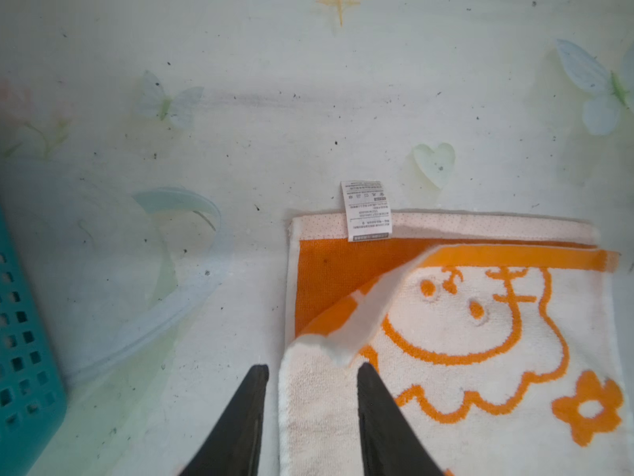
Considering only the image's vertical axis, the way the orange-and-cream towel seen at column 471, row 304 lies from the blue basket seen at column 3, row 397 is up.
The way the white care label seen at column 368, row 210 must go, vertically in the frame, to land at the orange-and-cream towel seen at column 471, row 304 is down.
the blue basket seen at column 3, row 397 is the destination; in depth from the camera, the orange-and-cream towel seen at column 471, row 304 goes closer
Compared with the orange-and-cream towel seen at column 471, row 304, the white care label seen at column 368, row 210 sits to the left in the photo.
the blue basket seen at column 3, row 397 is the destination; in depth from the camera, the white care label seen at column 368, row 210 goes closer
